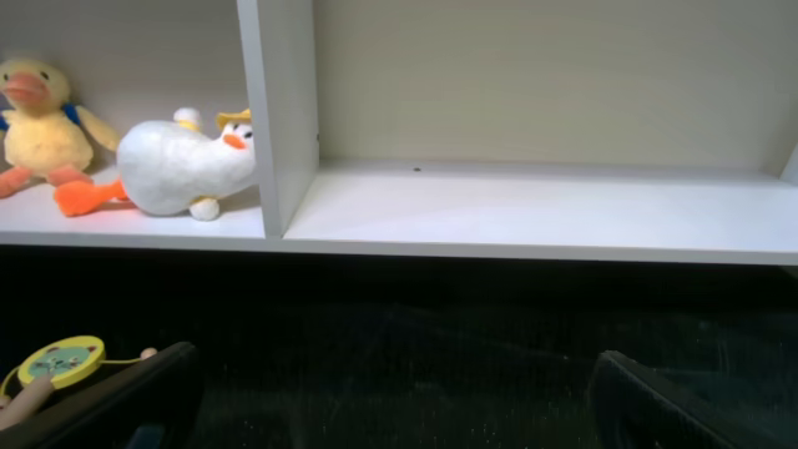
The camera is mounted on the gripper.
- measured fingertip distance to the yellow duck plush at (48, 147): 16.9 in
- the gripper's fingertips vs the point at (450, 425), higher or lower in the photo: higher
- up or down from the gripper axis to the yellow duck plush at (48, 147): down
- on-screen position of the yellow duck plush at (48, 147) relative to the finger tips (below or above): above
